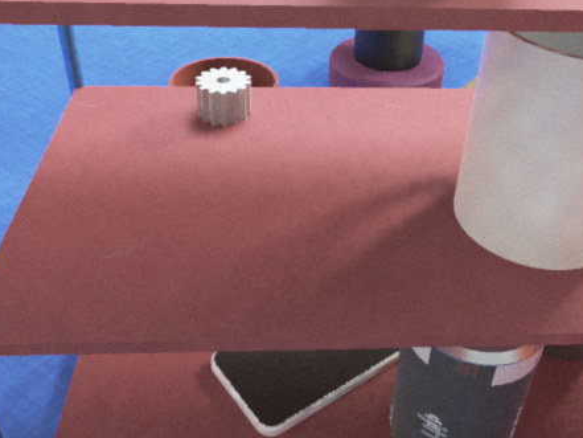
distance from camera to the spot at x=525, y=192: 30.5 centimetres
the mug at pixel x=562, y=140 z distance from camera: 28.3 centimetres
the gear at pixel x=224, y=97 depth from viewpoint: 41.0 centimetres
